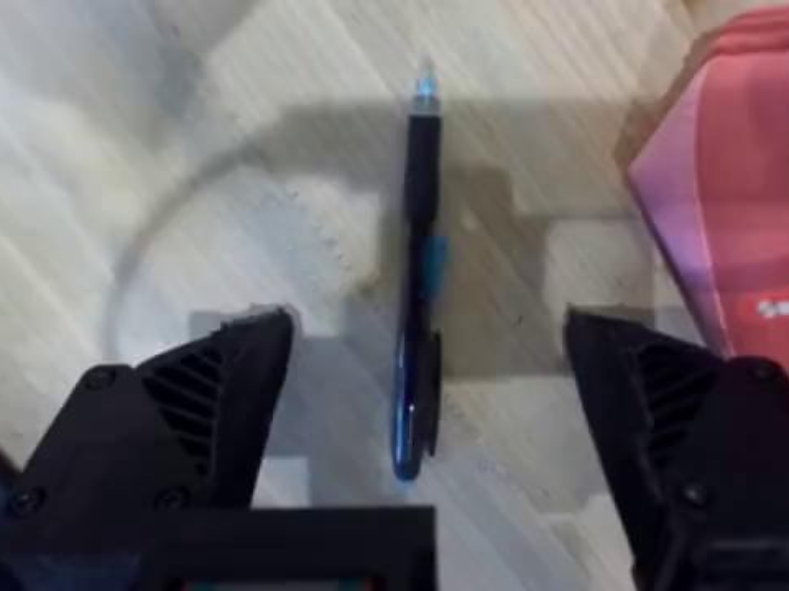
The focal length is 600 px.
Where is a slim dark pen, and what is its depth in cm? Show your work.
Location: (415, 396)
Opposite edges: (412, 478), (432, 75)
Size in the image = √((432 - 412)² + (478 - 75)²) = 403 px
True size ≈ 14.0 cm
Distance from the camera = focal length · true size / size in the image = 600 · 14.0 / 403 = 20.8 cm
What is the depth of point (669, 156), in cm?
17.8
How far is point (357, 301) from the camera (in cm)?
21.3
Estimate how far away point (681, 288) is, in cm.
21.1
